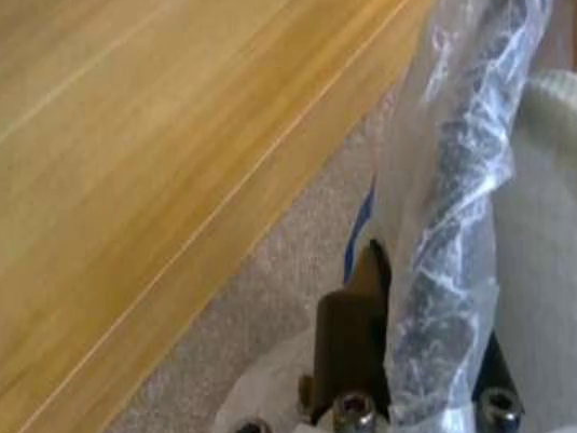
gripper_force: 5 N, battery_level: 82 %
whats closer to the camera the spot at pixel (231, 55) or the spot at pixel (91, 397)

The spot at pixel (91, 397)

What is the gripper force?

The gripper force is 5 N.

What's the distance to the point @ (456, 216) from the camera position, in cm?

10.3cm

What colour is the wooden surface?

Golden light brown

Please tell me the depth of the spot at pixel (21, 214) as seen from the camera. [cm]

32.6cm

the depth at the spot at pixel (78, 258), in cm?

31.8cm

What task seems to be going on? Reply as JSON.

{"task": "unclear, possibly handling something covered in clear plastic"}

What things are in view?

A wooden surface, a speckled grey-brown floor, a dark gripper part with metal bolts, crinkled clear plastic, a pale object at the right and a small blue strip.

